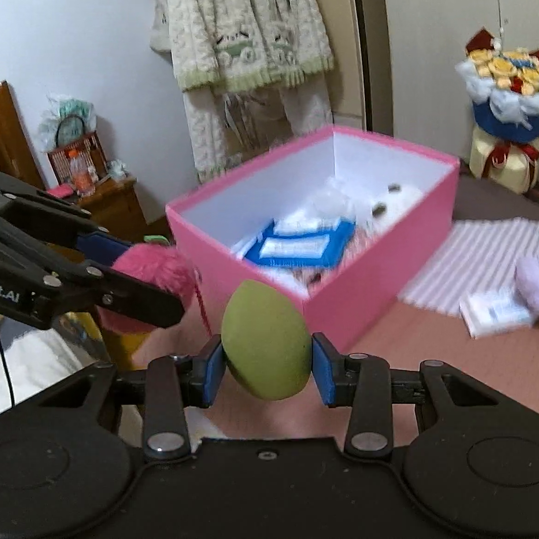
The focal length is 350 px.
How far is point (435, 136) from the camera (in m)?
0.96
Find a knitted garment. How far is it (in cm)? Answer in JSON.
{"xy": [247, 27], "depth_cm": 88.0}
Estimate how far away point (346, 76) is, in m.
1.15
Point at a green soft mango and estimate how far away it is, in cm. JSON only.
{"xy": [265, 339], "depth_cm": 12.8}
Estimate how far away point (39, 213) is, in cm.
17.2
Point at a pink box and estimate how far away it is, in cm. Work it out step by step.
Position in the image: (234, 206)
Edges: (216, 179), (423, 264)
Size in the image = √((423 − 216)² + (264 − 179)²) = 224 px
Actual size ≈ 26.2 cm
Distance from the camera = focal length × actual size / size in the image = 350 × 26.2 / 224 = 40.9 cm
